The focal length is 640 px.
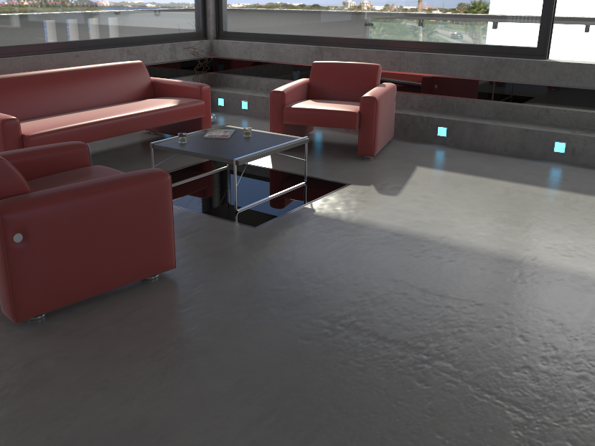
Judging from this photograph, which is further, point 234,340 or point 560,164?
point 560,164

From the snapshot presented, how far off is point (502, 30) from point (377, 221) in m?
3.53

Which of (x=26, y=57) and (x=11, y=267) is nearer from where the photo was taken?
(x=11, y=267)

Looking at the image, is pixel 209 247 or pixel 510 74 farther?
pixel 510 74

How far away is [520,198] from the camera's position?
5.48m

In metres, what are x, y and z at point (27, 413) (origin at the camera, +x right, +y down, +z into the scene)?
(-1.13, 0.80, 2.64)

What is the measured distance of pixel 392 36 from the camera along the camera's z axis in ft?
26.0

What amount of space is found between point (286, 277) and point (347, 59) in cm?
491

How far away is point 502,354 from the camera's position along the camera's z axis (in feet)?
10.4

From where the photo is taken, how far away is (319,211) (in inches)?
201

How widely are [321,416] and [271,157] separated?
4.32 metres

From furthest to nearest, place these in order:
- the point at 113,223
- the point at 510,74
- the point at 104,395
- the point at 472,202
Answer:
the point at 510,74 > the point at 472,202 > the point at 113,223 > the point at 104,395

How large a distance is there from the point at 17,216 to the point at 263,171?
10.8 feet

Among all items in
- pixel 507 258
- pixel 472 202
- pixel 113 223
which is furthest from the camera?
pixel 472 202

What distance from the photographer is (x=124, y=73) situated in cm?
708

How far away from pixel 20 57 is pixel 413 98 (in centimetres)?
457

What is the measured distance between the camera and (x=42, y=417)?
103 inches

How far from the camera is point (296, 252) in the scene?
432cm

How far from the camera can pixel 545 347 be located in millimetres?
3233

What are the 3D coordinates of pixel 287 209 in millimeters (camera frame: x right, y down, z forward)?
(-82, -114, 5154)

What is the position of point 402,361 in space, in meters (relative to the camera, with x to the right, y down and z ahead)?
(0.50, 0.66, 3.09)

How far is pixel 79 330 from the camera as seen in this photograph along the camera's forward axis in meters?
3.28

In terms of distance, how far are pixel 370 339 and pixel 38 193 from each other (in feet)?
6.14
